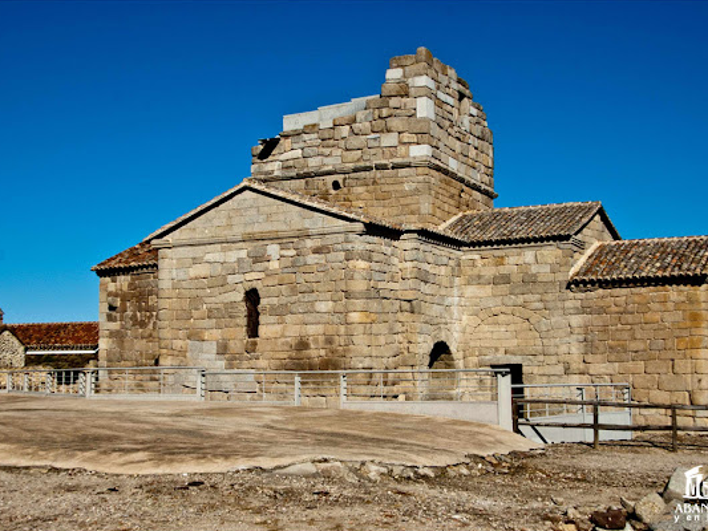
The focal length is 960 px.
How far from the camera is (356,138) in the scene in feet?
91.4

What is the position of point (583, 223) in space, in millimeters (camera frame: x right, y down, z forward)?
(6190, -1128, 25795)

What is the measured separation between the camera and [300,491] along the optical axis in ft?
40.2

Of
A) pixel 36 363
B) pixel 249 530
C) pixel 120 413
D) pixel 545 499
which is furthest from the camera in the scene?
pixel 36 363

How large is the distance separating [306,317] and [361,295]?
1575mm

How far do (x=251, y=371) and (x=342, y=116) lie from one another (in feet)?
28.7

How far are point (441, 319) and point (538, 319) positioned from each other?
2.58 meters

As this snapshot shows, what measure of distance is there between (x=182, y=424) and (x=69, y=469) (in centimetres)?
395

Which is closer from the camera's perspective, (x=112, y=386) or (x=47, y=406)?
(x=47, y=406)

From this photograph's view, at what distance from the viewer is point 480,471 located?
15.5 meters

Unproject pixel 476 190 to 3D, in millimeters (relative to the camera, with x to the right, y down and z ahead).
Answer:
(3866, -2375, 30291)

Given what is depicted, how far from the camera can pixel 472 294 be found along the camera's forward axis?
2655 cm

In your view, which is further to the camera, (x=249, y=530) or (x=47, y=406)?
(x=47, y=406)

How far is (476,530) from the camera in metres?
10.9

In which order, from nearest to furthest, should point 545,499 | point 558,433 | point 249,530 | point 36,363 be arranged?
1. point 249,530
2. point 545,499
3. point 558,433
4. point 36,363

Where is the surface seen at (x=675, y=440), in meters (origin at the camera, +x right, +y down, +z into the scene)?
(6.76, 3.67, 20.14)

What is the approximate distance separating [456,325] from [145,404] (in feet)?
30.6

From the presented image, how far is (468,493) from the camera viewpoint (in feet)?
44.2

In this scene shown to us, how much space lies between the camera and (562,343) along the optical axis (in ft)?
82.6

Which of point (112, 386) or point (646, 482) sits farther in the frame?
point (112, 386)

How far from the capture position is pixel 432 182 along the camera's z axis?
89.4 feet

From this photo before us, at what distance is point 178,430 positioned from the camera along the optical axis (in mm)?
15672

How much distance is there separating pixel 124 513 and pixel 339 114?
1924 cm
